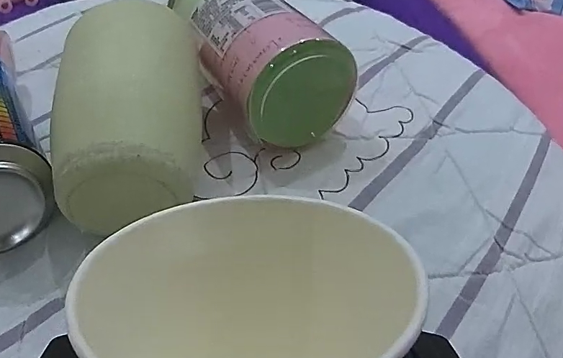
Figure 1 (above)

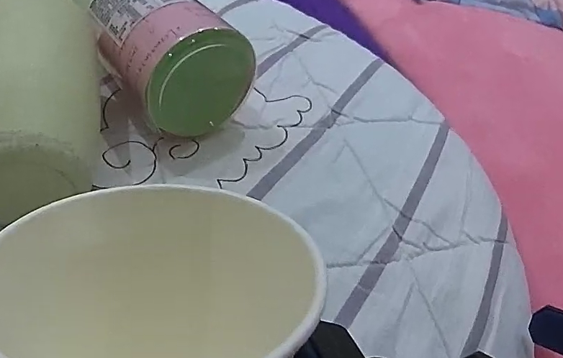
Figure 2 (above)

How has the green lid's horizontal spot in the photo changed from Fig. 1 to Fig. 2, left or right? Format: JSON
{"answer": "left"}
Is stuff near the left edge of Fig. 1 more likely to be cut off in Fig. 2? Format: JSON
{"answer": "yes"}
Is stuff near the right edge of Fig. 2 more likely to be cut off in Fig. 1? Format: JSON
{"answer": "yes"}
